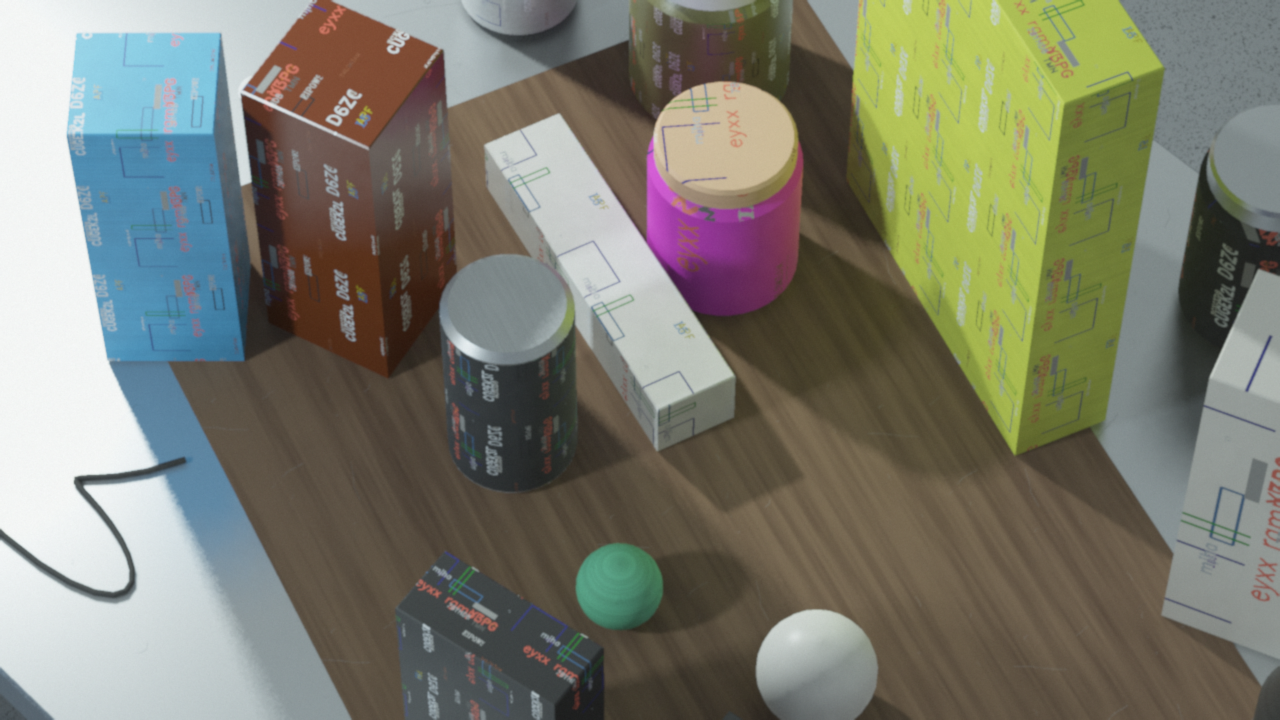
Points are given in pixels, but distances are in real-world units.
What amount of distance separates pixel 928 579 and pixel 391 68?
0.370m

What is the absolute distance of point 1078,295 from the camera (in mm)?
2002

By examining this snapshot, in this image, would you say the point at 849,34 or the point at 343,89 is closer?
the point at 343,89

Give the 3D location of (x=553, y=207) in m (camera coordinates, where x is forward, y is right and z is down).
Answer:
(2.143, -0.045, -0.079)

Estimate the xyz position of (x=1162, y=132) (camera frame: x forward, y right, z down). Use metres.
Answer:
(3.068, 0.389, -0.169)

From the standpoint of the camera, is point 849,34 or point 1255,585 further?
point 849,34

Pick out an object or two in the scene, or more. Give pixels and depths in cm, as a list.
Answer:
- box (351, 183): 199.9 cm
- jar (725, 197): 206.4 cm

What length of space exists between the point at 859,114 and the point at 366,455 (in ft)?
1.022

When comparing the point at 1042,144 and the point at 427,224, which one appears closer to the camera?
the point at 1042,144

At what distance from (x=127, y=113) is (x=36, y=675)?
0.281 m

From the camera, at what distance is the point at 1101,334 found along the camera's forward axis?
2.041 meters

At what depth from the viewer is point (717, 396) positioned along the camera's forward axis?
6.852ft

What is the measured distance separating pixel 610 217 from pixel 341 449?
0.609 feet

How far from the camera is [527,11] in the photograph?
2236mm

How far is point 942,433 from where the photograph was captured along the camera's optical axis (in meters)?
2.108

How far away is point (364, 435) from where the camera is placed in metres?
2.107

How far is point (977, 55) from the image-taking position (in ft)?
6.383

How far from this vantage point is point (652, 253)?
6.976ft
